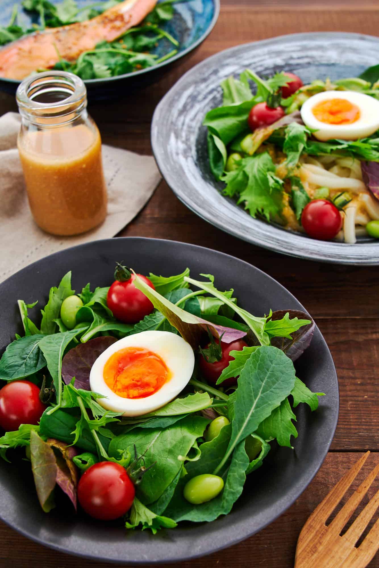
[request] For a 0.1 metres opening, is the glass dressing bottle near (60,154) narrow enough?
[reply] Yes
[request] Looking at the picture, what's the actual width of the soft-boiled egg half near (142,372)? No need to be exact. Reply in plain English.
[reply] To grasp the soft-boiled egg half near (142,372), the gripper must open about 0.04 metres.
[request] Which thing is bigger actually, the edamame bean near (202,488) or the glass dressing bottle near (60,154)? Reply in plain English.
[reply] Out of the edamame bean near (202,488) and the glass dressing bottle near (60,154), the one that is bigger in person is the glass dressing bottle.
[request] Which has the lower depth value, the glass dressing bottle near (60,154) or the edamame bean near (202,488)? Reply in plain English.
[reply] Looking at the glass dressing bottle near (60,154) and the edamame bean near (202,488), the camera sits closer to the edamame bean.
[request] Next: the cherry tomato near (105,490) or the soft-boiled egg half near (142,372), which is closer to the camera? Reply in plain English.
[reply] Looking at the cherry tomato near (105,490) and the soft-boiled egg half near (142,372), what sits nearer the lens is the cherry tomato.
